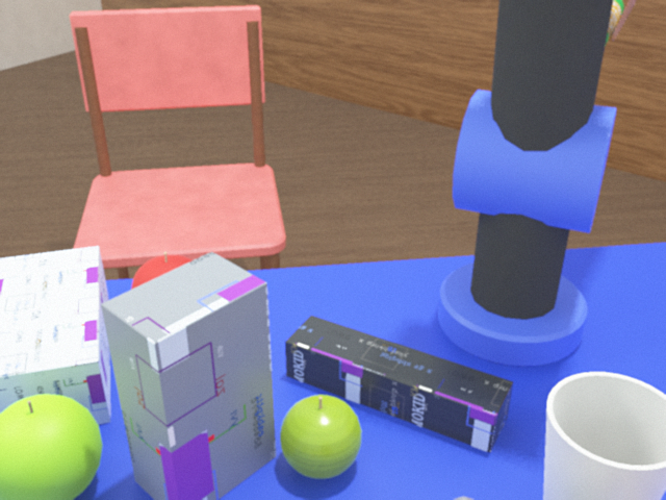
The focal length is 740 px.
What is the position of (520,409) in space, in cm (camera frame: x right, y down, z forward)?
(16.3, 13.8, 63.8)

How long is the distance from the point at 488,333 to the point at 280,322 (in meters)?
0.208

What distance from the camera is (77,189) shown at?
9.141 feet

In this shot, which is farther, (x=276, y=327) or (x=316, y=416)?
(x=276, y=327)

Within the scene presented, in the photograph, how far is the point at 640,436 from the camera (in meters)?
0.508

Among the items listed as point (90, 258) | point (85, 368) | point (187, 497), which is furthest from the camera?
point (90, 258)

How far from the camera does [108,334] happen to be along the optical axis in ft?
1.618

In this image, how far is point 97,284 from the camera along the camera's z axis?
26.85 inches

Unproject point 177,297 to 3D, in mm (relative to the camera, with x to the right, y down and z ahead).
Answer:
(-103, 31, 489)

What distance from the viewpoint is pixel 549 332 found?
2.213ft

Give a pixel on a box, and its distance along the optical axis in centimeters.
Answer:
[195, 378], 48.6 centimeters

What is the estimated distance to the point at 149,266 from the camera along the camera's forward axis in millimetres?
710

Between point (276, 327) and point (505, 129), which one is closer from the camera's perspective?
point (505, 129)

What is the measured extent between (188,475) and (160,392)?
0.276 ft

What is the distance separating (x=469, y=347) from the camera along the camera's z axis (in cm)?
69.5

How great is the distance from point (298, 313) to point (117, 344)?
0.954 feet

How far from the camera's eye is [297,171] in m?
2.925

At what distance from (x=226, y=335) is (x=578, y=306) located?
37.6 centimetres
